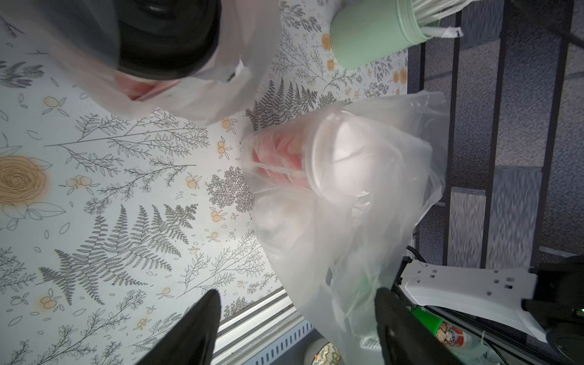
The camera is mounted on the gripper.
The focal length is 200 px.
Input: Okay, the black-lidded cup at (168, 38) versus the spot at pixel (403, 74): which one's closer to the camera? Tell me briefly.
Output: The black-lidded cup at (168, 38) is closest.
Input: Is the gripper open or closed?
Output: Open
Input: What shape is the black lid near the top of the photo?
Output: Round
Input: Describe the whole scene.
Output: A gripper's dark fingers reach in over a table covered with a white cloth printed with grey ferns, leaves and orange flowers. On it are a cup with a white lid in a translucent plastic bag, a black-lidded container in another bag, and a light green holder with pale sticks in it. To the right, beyond the table, is a patterned grey floor, with a white object and a green item near the lower corner.
